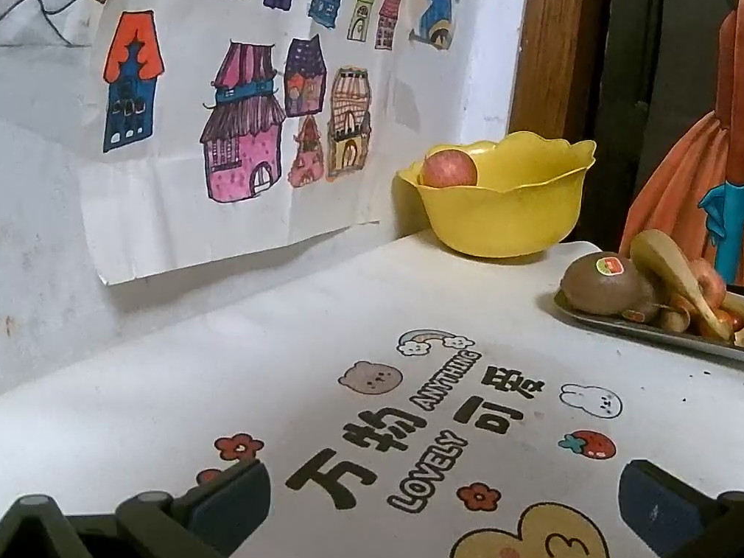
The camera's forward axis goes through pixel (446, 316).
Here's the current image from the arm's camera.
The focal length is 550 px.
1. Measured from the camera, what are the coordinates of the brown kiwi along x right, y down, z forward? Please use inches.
(4.8, -1.5, 16.1)
